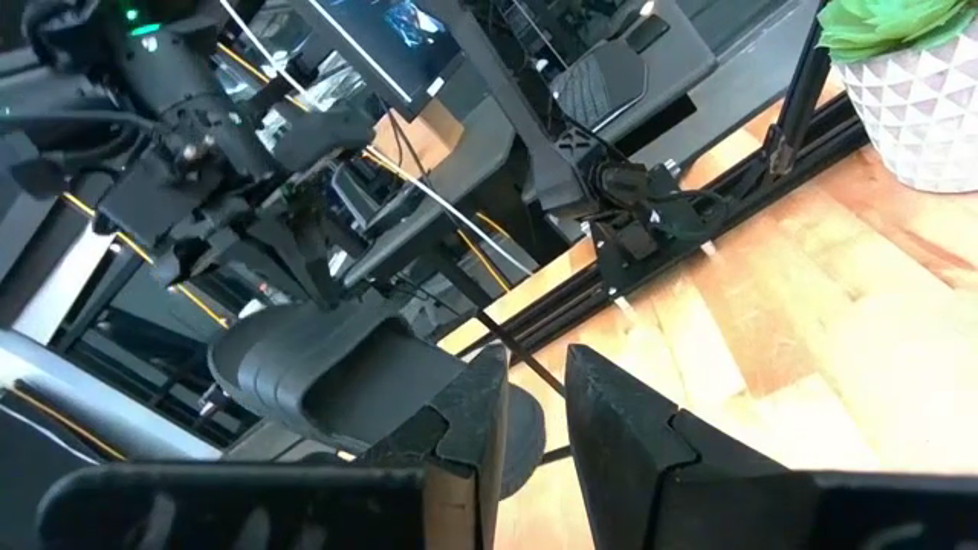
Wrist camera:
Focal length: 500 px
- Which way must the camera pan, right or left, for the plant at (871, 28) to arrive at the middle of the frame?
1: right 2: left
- 1
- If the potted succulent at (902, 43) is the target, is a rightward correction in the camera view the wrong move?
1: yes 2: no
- 2
